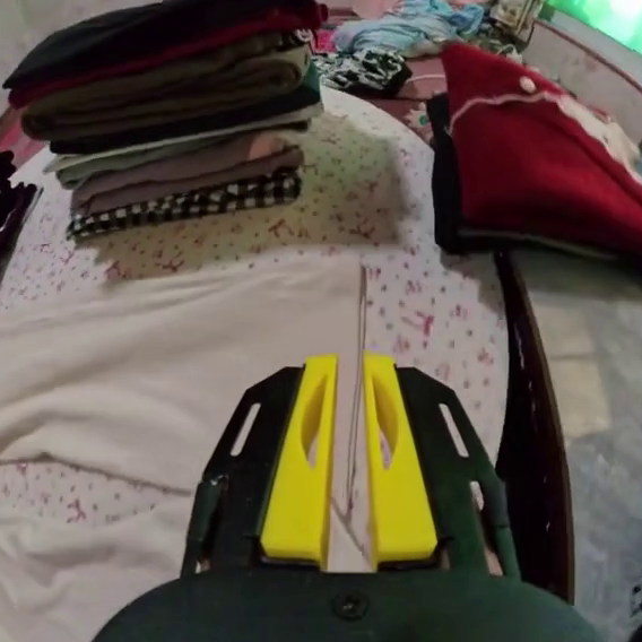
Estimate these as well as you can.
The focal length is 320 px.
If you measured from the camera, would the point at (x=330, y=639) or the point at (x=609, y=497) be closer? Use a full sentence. Comparing how far the point at (x=330, y=639) and the point at (x=609, y=497) are from the camera, the nearer is the point at (x=330, y=639).
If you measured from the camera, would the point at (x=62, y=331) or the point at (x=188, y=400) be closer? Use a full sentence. Comparing how far the point at (x=62, y=331) and the point at (x=188, y=400) are from the camera, the nearer is the point at (x=188, y=400).
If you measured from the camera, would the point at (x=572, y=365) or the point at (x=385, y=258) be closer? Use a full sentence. Comparing how far the point at (x=572, y=365) and the point at (x=385, y=258) are from the camera, the nearer is the point at (x=572, y=365).
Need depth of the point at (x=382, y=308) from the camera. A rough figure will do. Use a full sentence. The estimated depth of the point at (x=382, y=308) from the camera is 33 cm.
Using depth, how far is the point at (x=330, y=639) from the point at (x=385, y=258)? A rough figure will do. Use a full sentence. In the real scene, the point at (x=330, y=639) and the point at (x=385, y=258) are separated by 35 cm, point to point.
